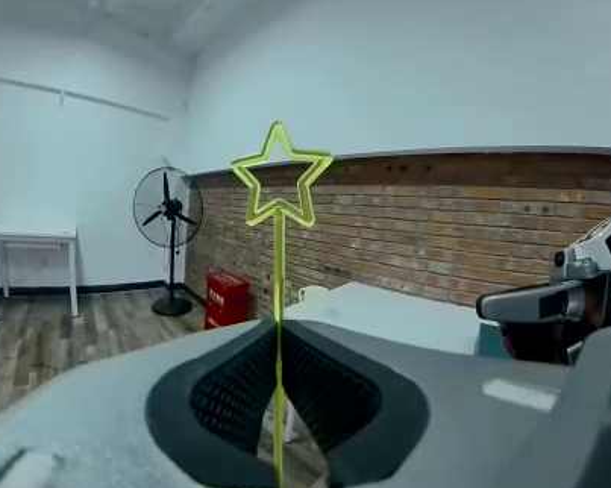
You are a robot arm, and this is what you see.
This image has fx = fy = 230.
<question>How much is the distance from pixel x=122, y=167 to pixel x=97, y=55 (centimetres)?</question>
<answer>133.2 cm.</answer>
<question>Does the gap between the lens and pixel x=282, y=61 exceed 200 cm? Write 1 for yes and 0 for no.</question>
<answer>0</answer>
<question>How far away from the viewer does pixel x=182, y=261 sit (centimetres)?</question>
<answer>259.6 cm.</answer>
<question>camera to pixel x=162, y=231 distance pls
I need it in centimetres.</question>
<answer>201.6 cm.</answer>
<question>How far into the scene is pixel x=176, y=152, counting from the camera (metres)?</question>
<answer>2.361 m.</answer>
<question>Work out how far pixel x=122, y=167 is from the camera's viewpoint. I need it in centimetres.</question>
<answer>190.6 cm.</answer>
